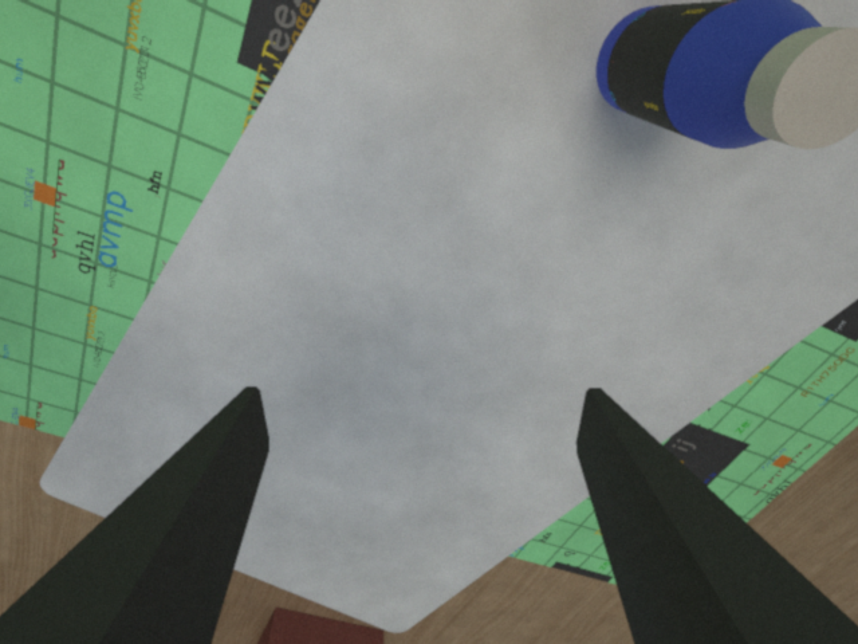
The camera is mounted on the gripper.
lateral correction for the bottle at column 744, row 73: right
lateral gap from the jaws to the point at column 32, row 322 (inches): left by 9.2
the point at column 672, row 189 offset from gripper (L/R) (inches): right by 5.3
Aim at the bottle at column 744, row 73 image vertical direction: up
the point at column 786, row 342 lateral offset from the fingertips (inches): right by 9.2
